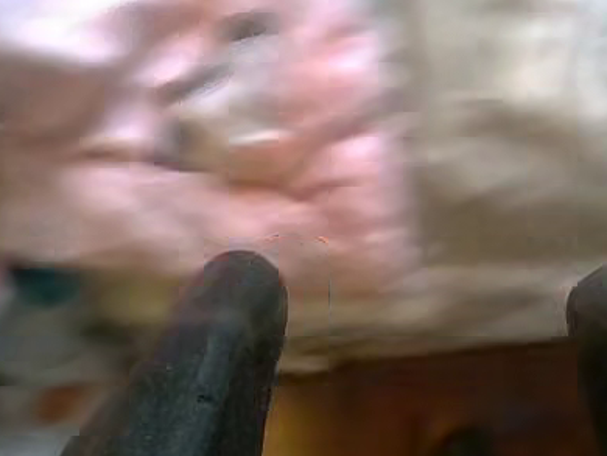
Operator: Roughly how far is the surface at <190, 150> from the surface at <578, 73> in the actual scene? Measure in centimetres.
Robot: 16.4
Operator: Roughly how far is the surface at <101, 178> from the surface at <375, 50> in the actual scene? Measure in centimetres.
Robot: 11.9
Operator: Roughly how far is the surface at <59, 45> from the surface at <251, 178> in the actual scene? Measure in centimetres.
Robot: 8.1
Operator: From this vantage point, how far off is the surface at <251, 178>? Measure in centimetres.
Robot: 25.8
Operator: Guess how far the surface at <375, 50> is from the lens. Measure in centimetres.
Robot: 25.3
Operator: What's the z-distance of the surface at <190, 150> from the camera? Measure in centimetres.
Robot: 25.5
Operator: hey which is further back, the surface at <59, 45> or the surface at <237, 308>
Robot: surface at <59, 45>
